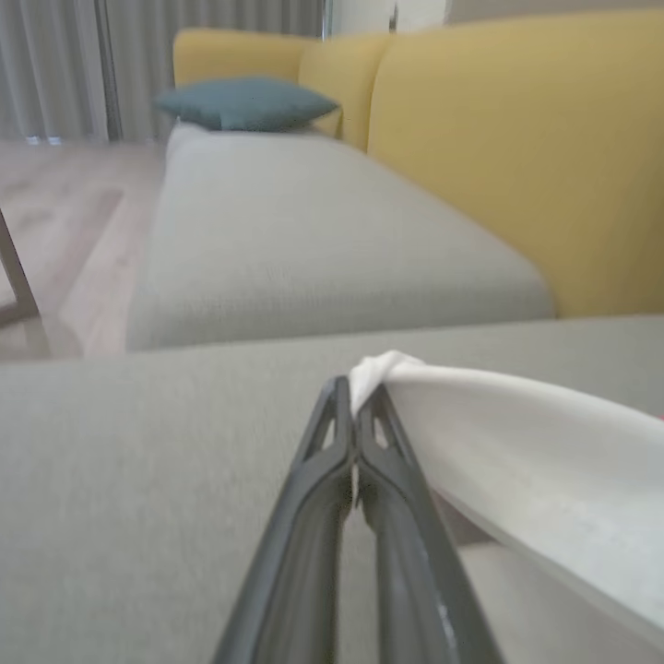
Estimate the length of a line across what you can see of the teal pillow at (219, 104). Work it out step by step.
Real size: about 63.9 cm
Endpoints: (156, 104), (337, 104)
Size in pixels = 337 - 156 = 181 px
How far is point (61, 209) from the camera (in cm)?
178.5
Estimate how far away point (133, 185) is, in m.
2.166
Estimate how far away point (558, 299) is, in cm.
68.6
